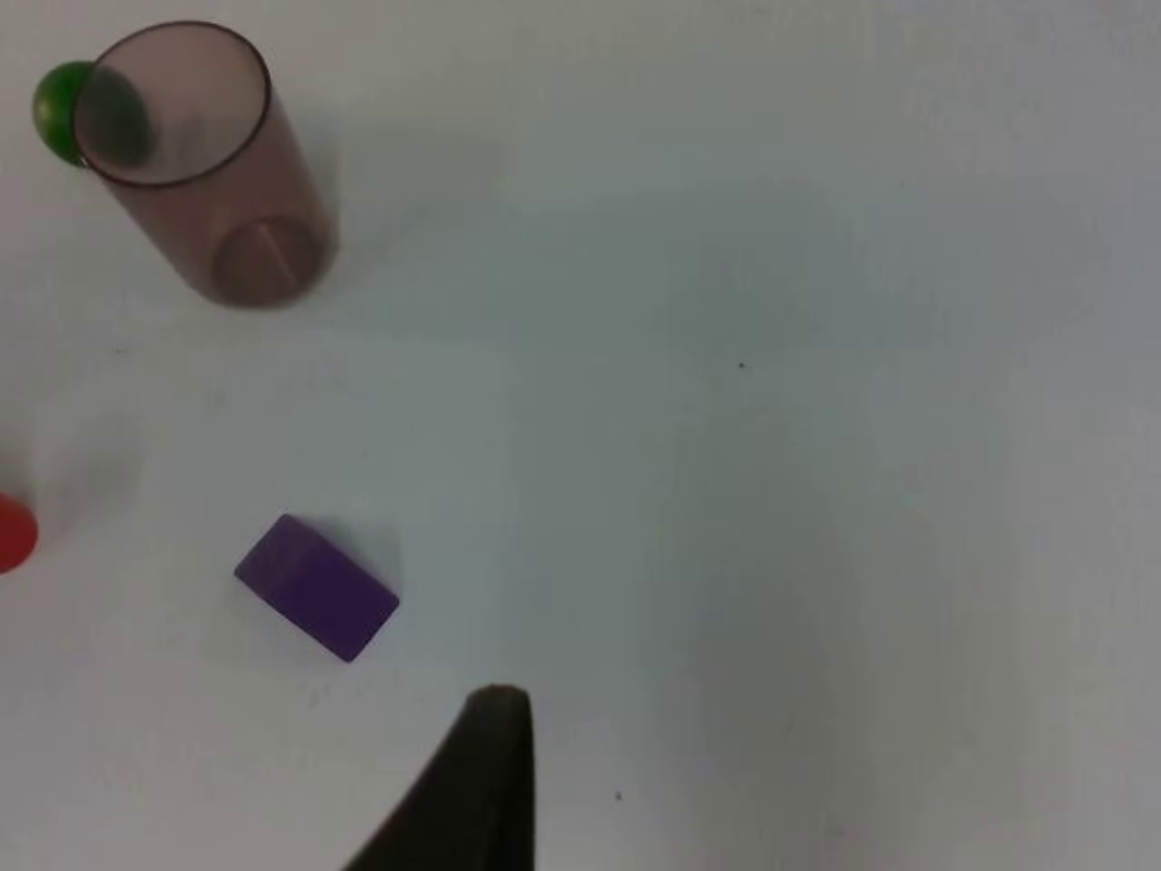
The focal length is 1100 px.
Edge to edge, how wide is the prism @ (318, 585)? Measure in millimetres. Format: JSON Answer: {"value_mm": 29}
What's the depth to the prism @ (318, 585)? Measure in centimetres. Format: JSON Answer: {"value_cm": 38.1}
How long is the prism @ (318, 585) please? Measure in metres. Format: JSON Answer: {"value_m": 0.056}
